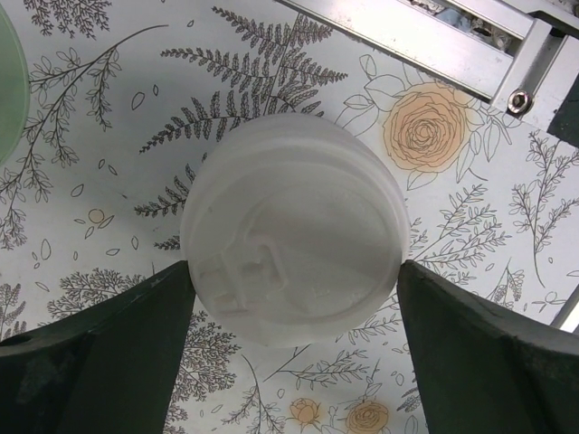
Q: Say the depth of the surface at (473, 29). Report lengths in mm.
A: 186 mm
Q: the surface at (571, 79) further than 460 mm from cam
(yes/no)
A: no
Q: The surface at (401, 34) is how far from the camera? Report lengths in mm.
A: 177 mm
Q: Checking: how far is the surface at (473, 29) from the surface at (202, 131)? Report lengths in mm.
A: 139 mm
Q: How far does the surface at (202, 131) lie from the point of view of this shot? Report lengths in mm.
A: 177 mm
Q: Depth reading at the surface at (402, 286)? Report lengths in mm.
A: 147 mm
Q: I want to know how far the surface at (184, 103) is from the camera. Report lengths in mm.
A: 173 mm
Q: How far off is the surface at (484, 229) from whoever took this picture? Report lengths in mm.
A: 199 mm
